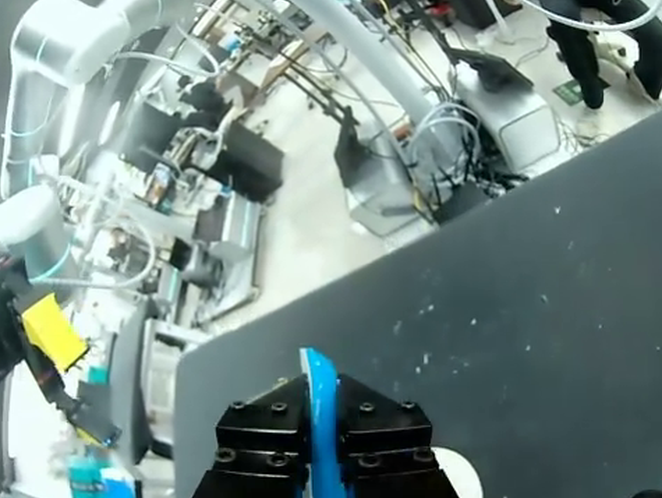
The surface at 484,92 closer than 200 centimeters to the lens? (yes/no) yes
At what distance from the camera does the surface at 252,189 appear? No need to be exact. 213 centimeters
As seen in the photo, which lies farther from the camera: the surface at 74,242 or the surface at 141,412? the surface at 74,242
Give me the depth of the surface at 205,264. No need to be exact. 216 centimeters
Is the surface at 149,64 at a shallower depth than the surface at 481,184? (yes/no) no
